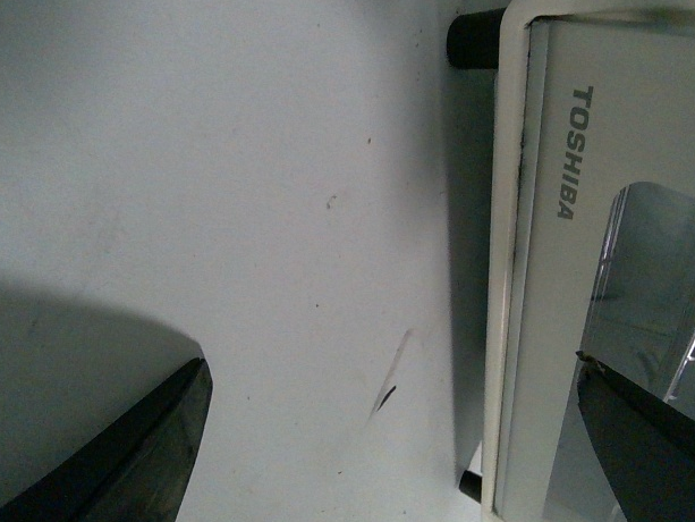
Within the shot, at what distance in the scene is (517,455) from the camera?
239mm

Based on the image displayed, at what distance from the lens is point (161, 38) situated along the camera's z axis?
0.077m

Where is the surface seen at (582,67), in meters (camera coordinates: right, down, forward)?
(0.060, -0.049, 0.116)

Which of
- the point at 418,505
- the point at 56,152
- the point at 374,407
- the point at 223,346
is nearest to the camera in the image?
the point at 56,152

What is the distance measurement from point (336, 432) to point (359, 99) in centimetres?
11.0

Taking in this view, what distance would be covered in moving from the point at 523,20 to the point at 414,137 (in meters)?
0.048

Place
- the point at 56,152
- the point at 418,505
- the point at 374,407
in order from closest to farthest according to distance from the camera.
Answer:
1. the point at 56,152
2. the point at 374,407
3. the point at 418,505

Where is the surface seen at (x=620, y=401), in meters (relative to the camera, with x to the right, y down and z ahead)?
(0.051, 0.026, 0.084)

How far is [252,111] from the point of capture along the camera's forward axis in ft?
0.314

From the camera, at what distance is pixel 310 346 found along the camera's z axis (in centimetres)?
13.2

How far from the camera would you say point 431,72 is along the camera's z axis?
153 mm

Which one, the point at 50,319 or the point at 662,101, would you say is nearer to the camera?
the point at 50,319

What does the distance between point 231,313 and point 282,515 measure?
7.9 centimetres

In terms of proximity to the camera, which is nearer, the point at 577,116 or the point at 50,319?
the point at 50,319

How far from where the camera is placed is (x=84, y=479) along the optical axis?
65 mm

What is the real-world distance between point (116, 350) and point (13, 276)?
23 millimetres

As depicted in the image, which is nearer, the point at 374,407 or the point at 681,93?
the point at 681,93

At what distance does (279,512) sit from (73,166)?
0.119m

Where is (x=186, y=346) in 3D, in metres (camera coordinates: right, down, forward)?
(-0.034, 0.018, 0.096)

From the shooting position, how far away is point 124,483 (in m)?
0.068

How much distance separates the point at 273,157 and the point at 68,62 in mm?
45

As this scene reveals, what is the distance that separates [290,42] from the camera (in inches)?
3.93

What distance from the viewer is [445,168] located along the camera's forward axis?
0.589 ft
